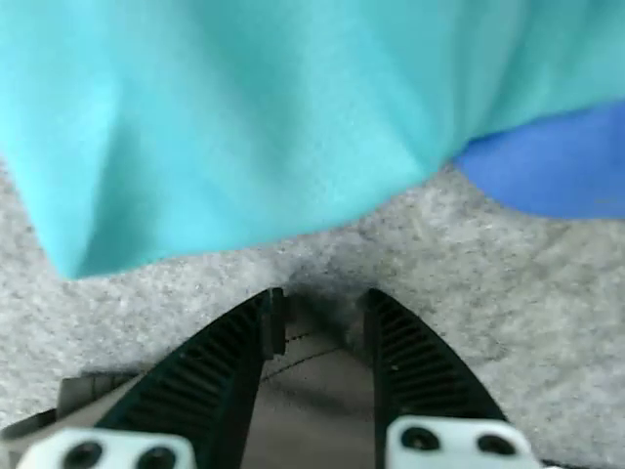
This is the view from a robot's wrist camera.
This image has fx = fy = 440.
Straight-line distance, the teal shirt seen at [243, 117] to the blue shirt seen at [547, 166]: 67 millimeters.
The range from the camera to the spot at pixel [76, 71] is 92 millimeters.
The z-distance from the camera to the blue shirt seen at [547, 166] is 97 millimeters.
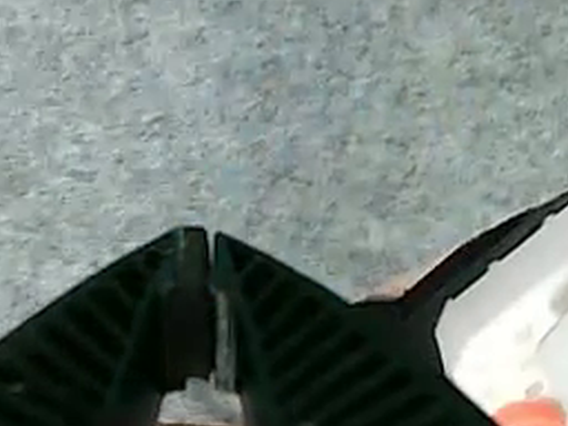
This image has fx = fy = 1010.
Straight-line distance, the spot at pixel [484, 1] to the spot at pixel [449, 105]: 23 millimeters.
The range from the camera to the spot at pixel [484, 1] is 193 millimeters.
The z-distance from the camera to the spot at pixel [449, 105] is 205 millimeters.
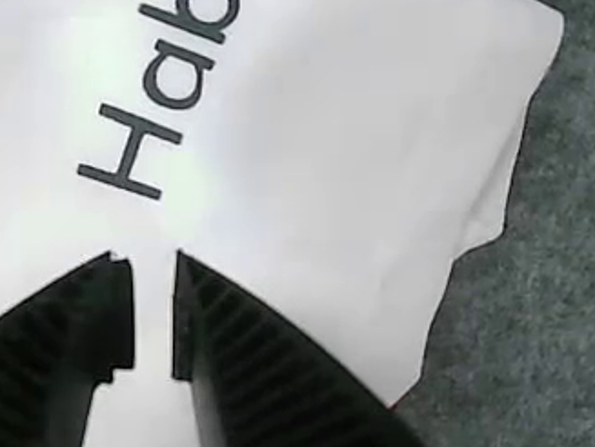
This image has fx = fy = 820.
Straight-line distance, the spot at pixel [62, 169] to the white shirt seen at [68, 109]: 13 millimeters.
The range from the camera to the spot at pixel [50, 180] is 166 millimeters.
The z-distance from the camera to the spot at pixel [293, 182] is 175 millimeters.
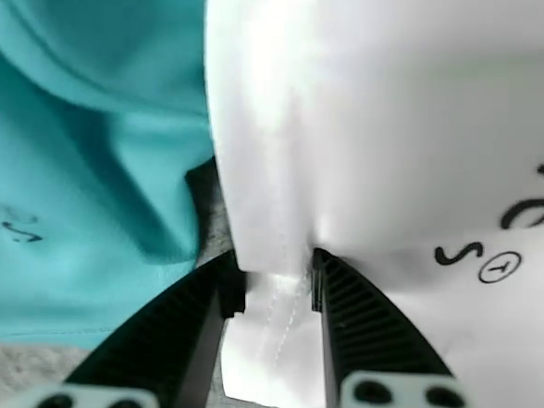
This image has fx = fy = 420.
Straight-line distance, the teal shirt seen at [78, 143] to the spot at pixel [179, 115]: 25 millimeters.
The range from the camera to the teal shirt seen at [78, 143] is 97 millimeters.
The z-distance from the camera to the spot at pixel [63, 364] is 151 millimeters.
